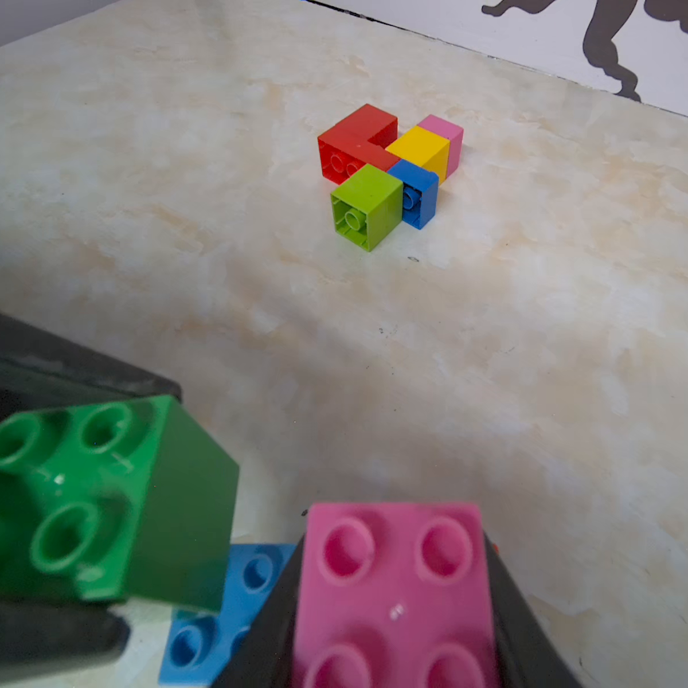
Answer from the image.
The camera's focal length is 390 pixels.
The pink end brick at (395, 608) closer than 2 cm to the fingertips?
Answer: No
Relative to my gripper, is the green brick at (368, 196) on the left or the right? Tell me briefly.
Answer: Left, I think.
Report the distance the blue brick at (422, 180) lies ahead of the fingertips along the gripper's heading. Tell me briefly.
Answer: Around 21.2 cm forward.
If you want to line up with the blue brick at (422, 180), is it a left or a right move? Tell me briefly.
Answer: Should be right.
Teleop check: in the wrist view, should I jog up or down to line up with the green brick at (368, 196), and how far? Tell me briefly.
Answer: 4.9 cm up relative to the gripper axis.
Give me the range from the camera to the green brick at (368, 196). Tell me briefly.
Answer: That's 24.9 cm.
